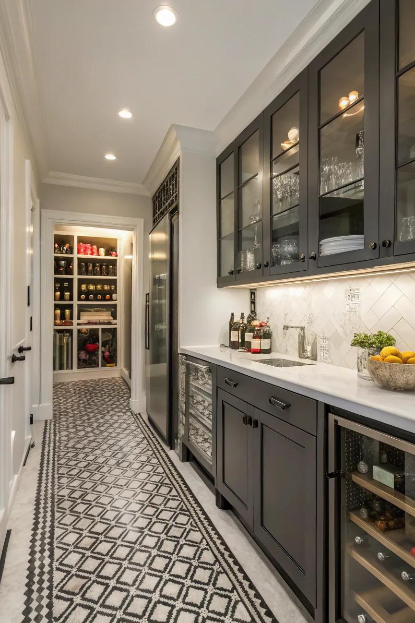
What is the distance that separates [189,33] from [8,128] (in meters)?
1.15

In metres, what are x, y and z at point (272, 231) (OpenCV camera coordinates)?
(0.42, -0.52, 2.31)

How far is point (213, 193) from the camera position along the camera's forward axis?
3.14 m

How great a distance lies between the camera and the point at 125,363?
240 inches

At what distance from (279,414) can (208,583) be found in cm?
86

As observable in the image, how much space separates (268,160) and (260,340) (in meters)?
1.23

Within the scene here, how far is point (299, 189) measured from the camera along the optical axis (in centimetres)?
202

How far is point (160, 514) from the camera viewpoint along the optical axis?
7.13 feet

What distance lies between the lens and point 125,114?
2.75 meters

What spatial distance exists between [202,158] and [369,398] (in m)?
2.59

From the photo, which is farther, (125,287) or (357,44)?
(125,287)

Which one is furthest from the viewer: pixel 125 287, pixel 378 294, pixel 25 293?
pixel 125 287

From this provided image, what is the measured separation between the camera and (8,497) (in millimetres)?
2053

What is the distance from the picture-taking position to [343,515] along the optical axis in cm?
125

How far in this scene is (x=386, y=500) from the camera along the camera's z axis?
1127mm

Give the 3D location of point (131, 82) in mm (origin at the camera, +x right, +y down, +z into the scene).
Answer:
(-515, -1539, 2371)

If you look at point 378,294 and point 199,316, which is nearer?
point 378,294

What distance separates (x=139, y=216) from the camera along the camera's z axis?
14.5 feet

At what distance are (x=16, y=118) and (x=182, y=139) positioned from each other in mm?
1274

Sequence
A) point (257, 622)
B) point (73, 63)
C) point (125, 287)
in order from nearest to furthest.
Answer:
point (257, 622), point (73, 63), point (125, 287)

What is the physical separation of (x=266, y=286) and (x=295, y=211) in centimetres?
93

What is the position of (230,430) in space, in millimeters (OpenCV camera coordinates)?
(132, 707, 2076)
